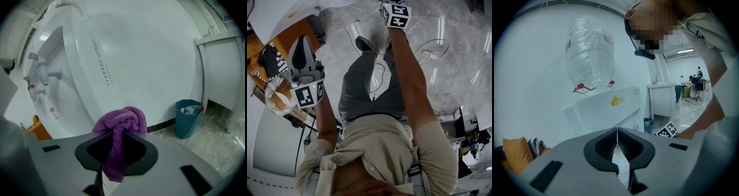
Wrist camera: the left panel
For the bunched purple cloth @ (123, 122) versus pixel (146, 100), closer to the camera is the bunched purple cloth @ (123, 122).
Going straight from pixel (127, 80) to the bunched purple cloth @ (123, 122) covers 36.2 cm.
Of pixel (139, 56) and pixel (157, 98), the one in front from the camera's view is pixel (139, 56).
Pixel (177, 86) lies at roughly 41.7 cm from the camera.
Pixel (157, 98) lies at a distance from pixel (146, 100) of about 9.3 cm.
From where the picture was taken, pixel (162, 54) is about 35.9 cm away.
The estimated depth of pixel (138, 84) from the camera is 42.7 cm.
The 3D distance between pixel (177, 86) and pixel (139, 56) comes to 38.2 cm.
